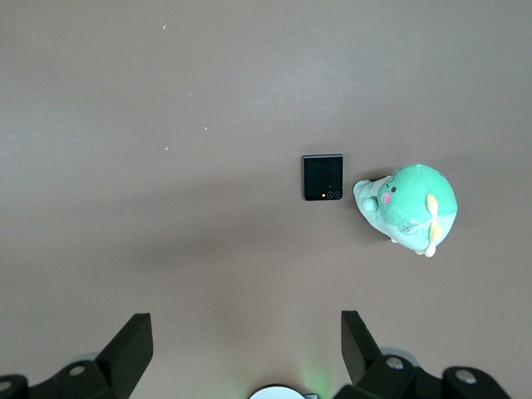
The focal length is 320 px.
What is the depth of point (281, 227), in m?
0.615
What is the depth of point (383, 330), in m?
0.662
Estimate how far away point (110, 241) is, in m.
0.626
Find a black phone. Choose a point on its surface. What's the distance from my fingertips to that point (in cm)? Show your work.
Where the fingertips would meet: at (246, 317), depth: about 16.4 cm
Black phone: at (322, 169), depth: about 58.2 cm
Ahead = object depth - fingertip depth = 58.2 - 16.4 = 41.8 cm
Right of the fingertips: about 10.8 cm
Down from the fingertips: about -11.5 cm
Straight-line distance = sqrt(ahead^2 + right^2 + down^2) = sqrt(41.8^2 + 10.8^2 + (-11.5)^2) = 44.7 cm
